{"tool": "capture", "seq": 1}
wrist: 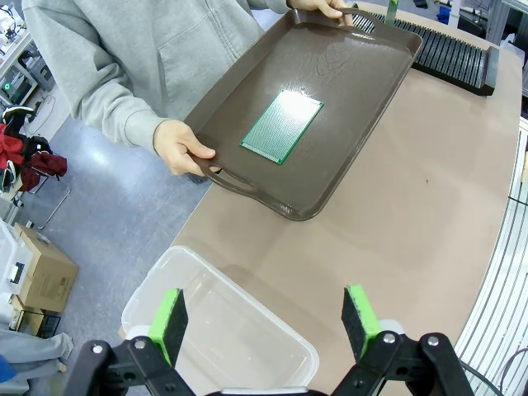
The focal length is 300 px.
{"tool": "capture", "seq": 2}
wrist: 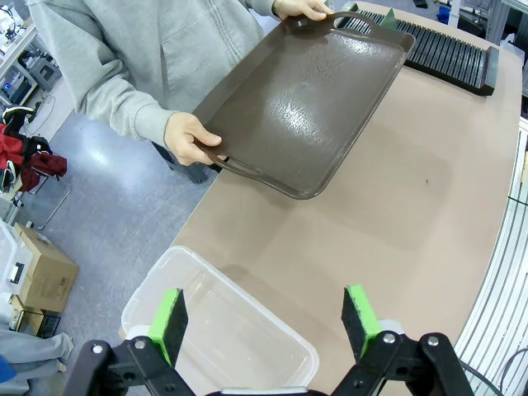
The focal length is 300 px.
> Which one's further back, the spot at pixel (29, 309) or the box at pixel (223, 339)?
spot at pixel (29, 309)
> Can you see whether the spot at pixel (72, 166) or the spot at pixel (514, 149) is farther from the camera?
spot at pixel (72, 166)
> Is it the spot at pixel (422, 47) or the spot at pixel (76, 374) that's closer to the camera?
spot at pixel (76, 374)
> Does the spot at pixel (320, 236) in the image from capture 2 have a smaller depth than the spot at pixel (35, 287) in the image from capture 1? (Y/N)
Y
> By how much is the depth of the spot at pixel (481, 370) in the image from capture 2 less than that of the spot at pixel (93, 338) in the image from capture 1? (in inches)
40.6
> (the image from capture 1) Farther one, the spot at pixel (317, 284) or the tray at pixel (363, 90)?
spot at pixel (317, 284)
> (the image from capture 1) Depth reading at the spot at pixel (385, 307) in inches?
18.6
